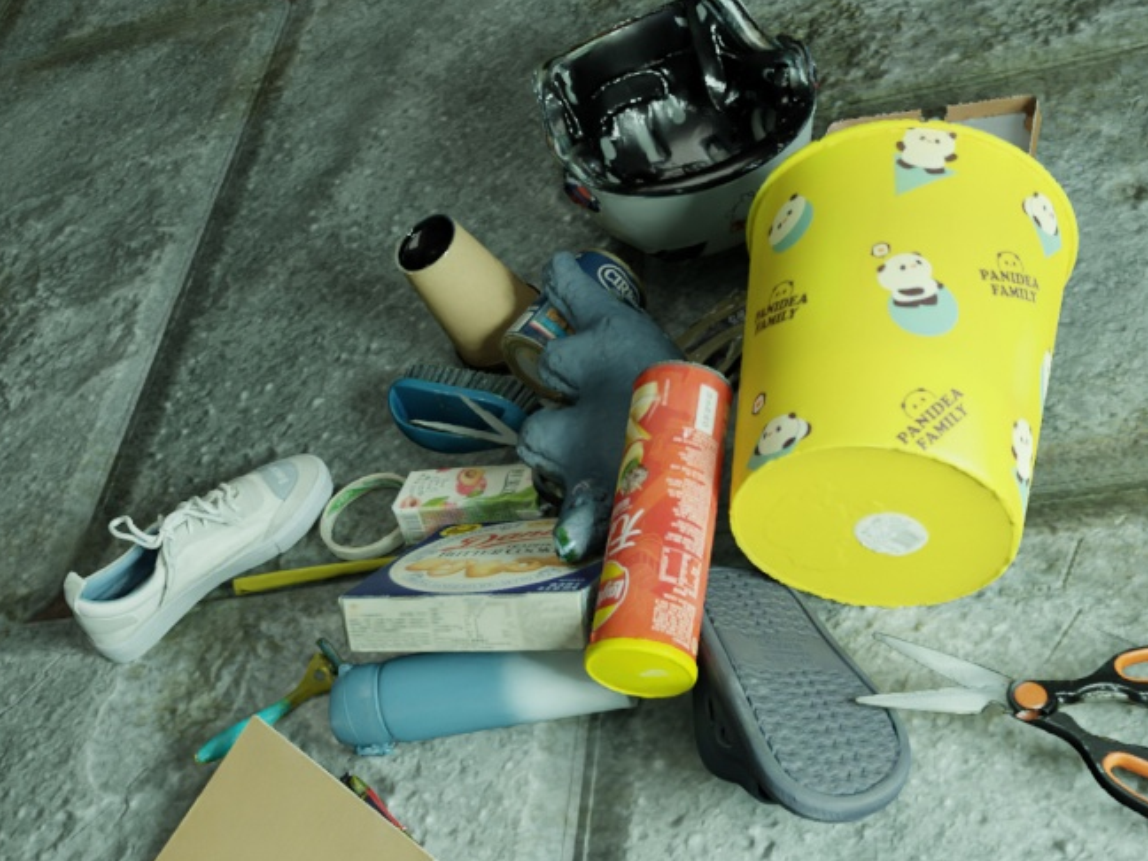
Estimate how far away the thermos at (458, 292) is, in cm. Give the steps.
Edges: (400, 242), (506, 331)
Real size parallel to the image plane ~ 11.8 cm
Apparent size = sqrt((506 - 400)**2 + (331 - 242)**2) = 138 px
Focal length ~ 1630 px
Distance from the camera = focal length * real size / apparent size = 1630 * 11.8 / 138 = 139.4 cm
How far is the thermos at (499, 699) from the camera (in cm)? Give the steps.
Edges: (329, 719), (586, 671)
Real size parallel to the image plane ~ 18.3 cm
Apparent size = sqrt((586 - 329)**2 + (719 - 671)**2) = 261 px
Distance from the camera = focal length * real size / apparent size = 1630 * 18.3 / 261 = 114.3 cm
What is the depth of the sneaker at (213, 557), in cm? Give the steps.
Edges: (82, 630), (319, 456)
Real size parallel to the image plane ~ 24.1 cm
Apparent size = sqrt((319 - 82)**2 + (630 - 456)**2) = 294 px
Distance from the camera = focal length * real size / apparent size = 1630 * 24.1 / 294 = 133.6 cm
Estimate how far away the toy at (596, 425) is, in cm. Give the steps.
Edges: (615, 296), (572, 561)
Real size parallel to the image plane ~ 19.8 cm
Apparent size = sqrt((615 - 572)**2 + (561 - 296)**2) = 268 px
Distance from the camera = focal length * real size / apparent size = 1630 * 19.8 / 268 = 120.4 cm
